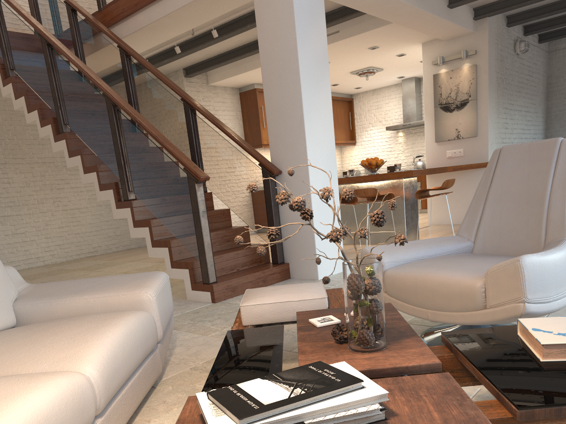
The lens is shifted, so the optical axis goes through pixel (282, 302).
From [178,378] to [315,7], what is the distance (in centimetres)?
355

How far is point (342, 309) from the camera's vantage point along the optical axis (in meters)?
2.00

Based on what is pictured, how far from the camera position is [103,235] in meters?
9.10

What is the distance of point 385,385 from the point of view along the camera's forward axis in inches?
48.6

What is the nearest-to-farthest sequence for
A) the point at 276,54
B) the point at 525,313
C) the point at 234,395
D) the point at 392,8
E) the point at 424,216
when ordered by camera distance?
the point at 234,395 < the point at 525,313 < the point at 276,54 < the point at 392,8 < the point at 424,216

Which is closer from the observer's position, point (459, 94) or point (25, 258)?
point (459, 94)

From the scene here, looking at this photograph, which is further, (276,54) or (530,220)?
(276,54)

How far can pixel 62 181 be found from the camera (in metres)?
8.45

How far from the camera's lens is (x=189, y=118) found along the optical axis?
16.6 ft

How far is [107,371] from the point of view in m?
1.72

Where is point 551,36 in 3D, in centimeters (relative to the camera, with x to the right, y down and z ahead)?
(476, -471, 855)

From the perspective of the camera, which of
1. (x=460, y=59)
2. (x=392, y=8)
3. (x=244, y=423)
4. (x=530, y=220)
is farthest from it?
(x=460, y=59)

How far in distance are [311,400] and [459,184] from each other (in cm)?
741

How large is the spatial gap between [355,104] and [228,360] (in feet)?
36.2

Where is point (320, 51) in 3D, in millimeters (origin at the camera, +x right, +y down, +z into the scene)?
(341, -2259, 4337)

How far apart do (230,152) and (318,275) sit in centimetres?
154

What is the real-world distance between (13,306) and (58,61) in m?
3.59

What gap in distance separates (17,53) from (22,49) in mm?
127

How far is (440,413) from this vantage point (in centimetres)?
106

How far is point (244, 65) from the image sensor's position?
810cm

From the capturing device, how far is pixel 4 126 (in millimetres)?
7695

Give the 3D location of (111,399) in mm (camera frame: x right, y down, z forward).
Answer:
(-652, 371, 1829)

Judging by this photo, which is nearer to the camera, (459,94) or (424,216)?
(459,94)
